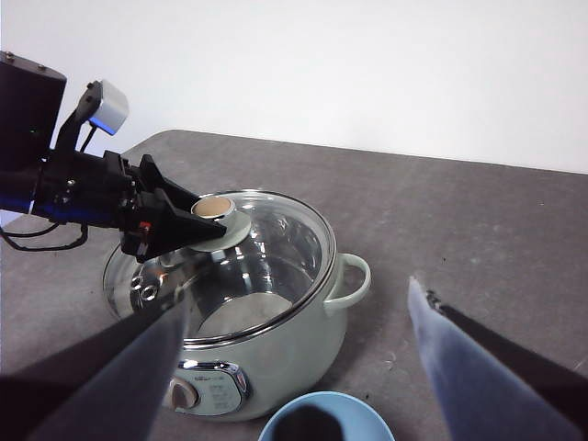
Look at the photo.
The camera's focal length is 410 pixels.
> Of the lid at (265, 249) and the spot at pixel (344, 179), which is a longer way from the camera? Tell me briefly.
The spot at pixel (344, 179).
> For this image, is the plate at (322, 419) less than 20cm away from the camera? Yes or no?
no
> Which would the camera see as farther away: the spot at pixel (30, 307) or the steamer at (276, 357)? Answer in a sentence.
The spot at pixel (30, 307) is the farther one.
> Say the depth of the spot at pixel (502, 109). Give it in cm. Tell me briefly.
69.9cm.
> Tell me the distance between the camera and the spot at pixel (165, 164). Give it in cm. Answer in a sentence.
It's roughly 92.7cm from the lens.
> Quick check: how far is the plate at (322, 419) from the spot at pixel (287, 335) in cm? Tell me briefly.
9.4cm
